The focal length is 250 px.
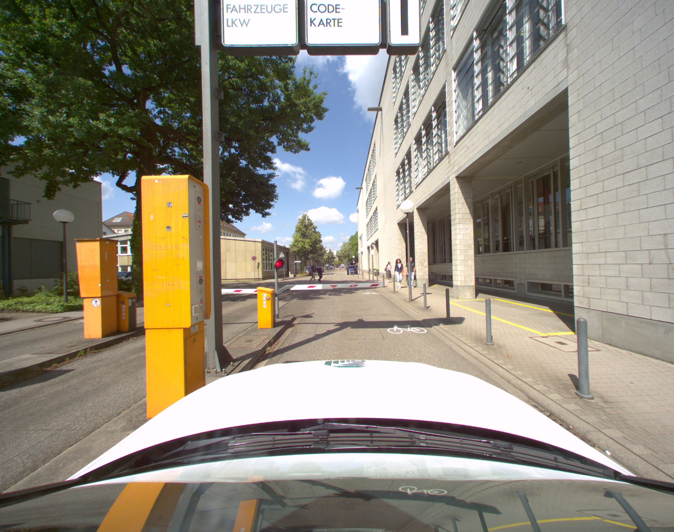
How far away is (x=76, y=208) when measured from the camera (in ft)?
54.9

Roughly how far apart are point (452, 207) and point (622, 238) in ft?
21.1

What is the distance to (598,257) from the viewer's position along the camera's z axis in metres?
4.38

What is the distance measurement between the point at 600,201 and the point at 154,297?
663cm

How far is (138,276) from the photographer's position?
7.56ft

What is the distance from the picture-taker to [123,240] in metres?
31.4

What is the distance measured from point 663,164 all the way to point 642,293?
1811 millimetres

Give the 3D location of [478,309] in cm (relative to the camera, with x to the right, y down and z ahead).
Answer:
(416, 134, 765)

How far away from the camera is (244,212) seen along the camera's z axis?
19.0 meters

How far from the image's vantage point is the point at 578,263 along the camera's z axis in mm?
4739

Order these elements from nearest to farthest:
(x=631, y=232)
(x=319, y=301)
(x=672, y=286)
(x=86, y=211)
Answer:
1. (x=672, y=286)
2. (x=631, y=232)
3. (x=319, y=301)
4. (x=86, y=211)

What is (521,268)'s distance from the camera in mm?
10012

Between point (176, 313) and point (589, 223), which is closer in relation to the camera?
point (176, 313)

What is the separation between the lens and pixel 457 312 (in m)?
7.43

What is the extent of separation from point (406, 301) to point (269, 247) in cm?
2838

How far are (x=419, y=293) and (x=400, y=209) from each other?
4.32 m

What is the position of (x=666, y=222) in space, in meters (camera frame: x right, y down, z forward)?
(4.43, -0.57, 3.44)

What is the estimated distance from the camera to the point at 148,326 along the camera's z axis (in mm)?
2369

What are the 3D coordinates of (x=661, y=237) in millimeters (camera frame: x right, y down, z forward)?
(4432, -365, 3496)

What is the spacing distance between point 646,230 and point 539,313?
3.62 metres

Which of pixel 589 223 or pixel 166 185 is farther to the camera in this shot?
pixel 589 223

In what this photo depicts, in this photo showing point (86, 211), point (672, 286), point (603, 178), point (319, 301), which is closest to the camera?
point (672, 286)

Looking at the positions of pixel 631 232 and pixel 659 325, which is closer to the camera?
pixel 659 325
